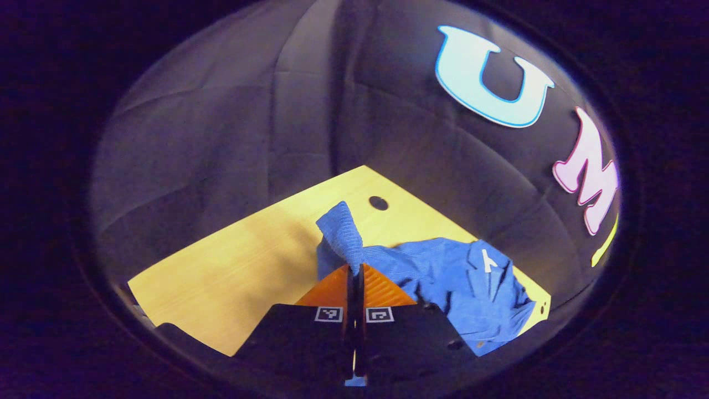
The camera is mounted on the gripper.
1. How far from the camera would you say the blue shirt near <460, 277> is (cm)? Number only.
29.1
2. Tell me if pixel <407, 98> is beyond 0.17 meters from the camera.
Yep.
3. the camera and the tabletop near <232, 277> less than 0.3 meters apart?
Yep.
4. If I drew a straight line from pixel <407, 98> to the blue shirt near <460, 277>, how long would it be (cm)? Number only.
47.5
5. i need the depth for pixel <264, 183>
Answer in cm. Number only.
60.7
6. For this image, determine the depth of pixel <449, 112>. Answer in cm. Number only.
30.7
